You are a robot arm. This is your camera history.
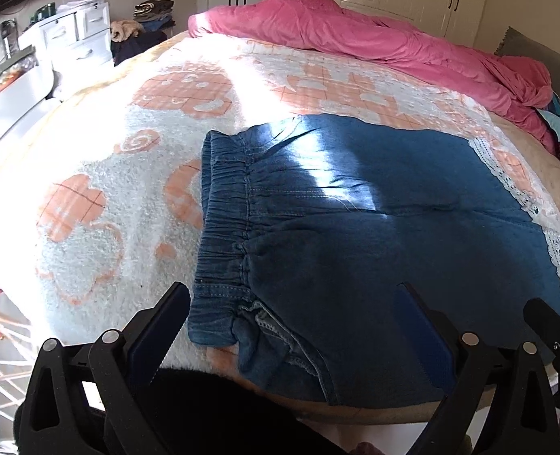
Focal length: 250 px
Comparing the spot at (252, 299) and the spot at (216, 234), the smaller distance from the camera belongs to the spot at (252, 299).
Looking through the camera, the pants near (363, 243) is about 19.9cm away.
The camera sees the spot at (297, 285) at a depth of 16.8cm.
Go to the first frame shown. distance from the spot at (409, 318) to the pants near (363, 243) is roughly 11.8cm
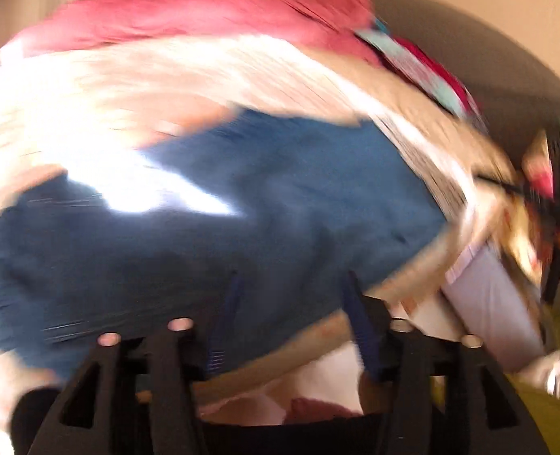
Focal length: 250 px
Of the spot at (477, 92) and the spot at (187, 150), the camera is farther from the spot at (477, 92).
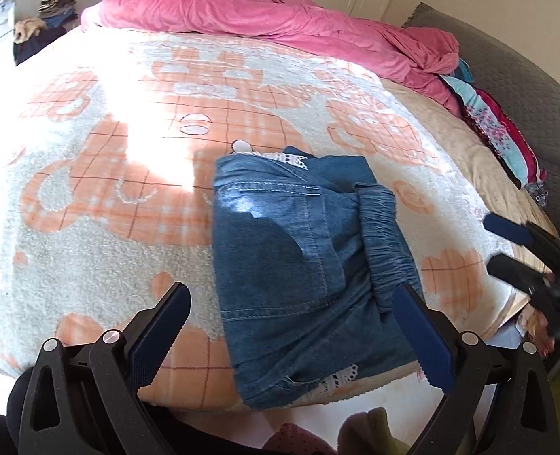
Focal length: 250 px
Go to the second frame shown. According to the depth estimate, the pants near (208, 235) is 17.4cm from the camera.
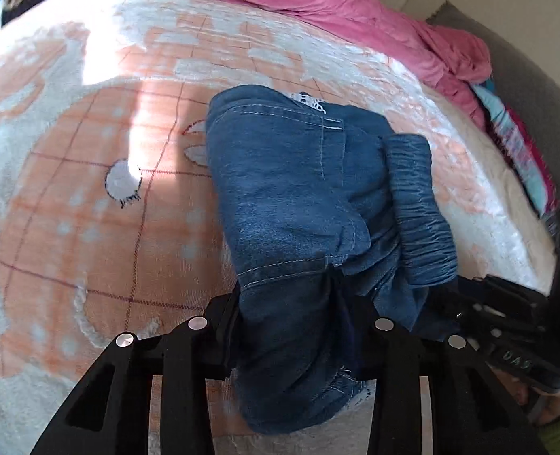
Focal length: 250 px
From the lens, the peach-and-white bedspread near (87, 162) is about 11.9cm away.
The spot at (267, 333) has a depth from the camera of 8.6cm.
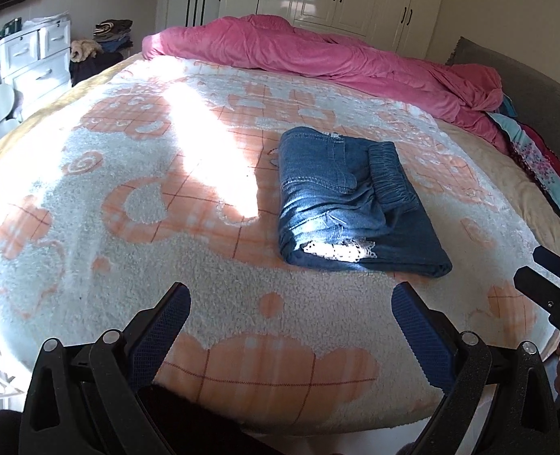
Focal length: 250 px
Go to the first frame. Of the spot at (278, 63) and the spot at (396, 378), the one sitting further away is the spot at (278, 63).
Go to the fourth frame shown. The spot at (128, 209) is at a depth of 11.9cm.
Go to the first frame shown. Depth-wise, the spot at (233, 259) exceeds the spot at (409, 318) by 8.9cm.
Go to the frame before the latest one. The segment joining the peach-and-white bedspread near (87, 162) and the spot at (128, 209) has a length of 5.0cm.
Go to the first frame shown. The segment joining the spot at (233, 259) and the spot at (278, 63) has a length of 49.8cm.
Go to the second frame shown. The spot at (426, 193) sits 28.3cm from the camera.
